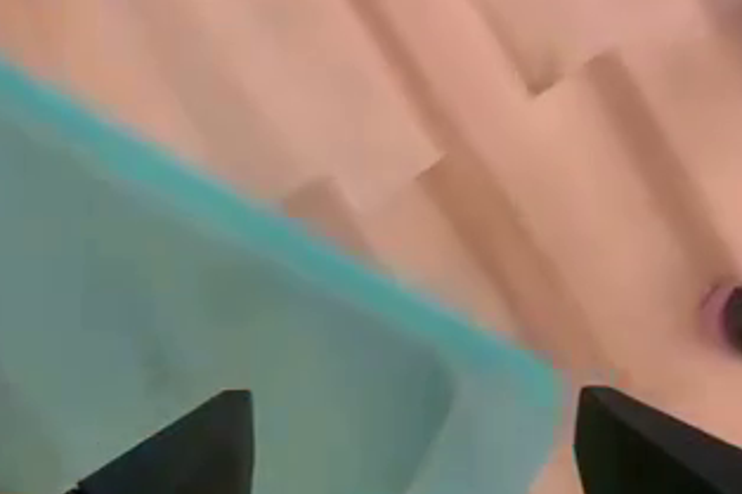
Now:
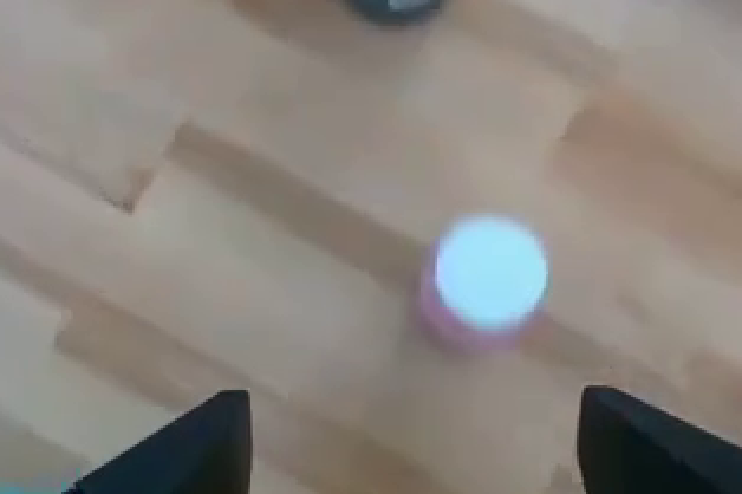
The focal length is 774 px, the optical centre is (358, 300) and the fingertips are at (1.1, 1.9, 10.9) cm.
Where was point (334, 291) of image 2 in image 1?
[656, 256]
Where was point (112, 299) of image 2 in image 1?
[488, 162]
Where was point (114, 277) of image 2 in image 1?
[495, 147]
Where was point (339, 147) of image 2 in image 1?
[714, 146]
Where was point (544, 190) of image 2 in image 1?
out of view
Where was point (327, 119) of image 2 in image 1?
[716, 118]
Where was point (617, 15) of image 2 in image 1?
out of view
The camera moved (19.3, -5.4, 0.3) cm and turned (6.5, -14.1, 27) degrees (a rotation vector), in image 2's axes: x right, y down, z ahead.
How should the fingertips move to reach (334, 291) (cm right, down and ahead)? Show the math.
Match in image 1: (656, 256)
Lens distortion: small
With the camera's turn undone = (656, 256) rotated by (-6.5, 14.1, -27) degrees = (850, 147)
Parallax in x = 850 - 334 = 516 px
Pixels from centre = 850 - 358 = 492 px
Depth = (focal length × move right - pixels from centre × move ahead) / parallax = (774 × 19.3 - 492 × 0.3) / 516 = (14938.2 - 147.6) / 516 = 14790.6 / 516 = 28.7 cm
Right of the camera = (x - centre x) × depth / focal length = (334 - 358) × 28.7 / 774 = -0.9 cm
Down from the camera = (y - centre y) × depth / focal length = (291 - 300) × 28.7 / 774 = -0.3 cm
Offset = (right, down, depth) - fingertips = (-0.9, -0.3, 28.7) - (1.1, 1.9, 10.9) = (-2.0, -2.2, 17.8) cm
Between the fingers? no
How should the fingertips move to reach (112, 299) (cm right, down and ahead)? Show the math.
Match in image 1: (488, 162)
Lens distortion: small
With the camera's turn undone = (488, 162) rotated by (-6.5, 14.1, -27) degrees = (622, 151)
Parallax in x = 622 - 112 = 510 px
Pixels from centre = 622 - 358 = 264 px
Depth = (focal length × move right - pixels from centre × move ahead) / parallax = (774 × 19.3 - 264 × 0.3) / 510 = (14938.2 - 79.2) / 510 = 14859 / 510 = 29.1 cm
Right of the camera = (x - centre x) × depth / focal length = (112 - 358) × 29.1 / 774 = -9.2 cm
Down from the camera = (y - centre y) × depth / focal length = (299 - 300) × 29.1 / 774 = 0.0 cm
Offset = (right, down, depth) - fingertips = (-9.2, 0.0, 29.1) - (1.1, 1.9, 10.9) = (-10.3, -1.9, 18.2) cm
Between the fingers? no
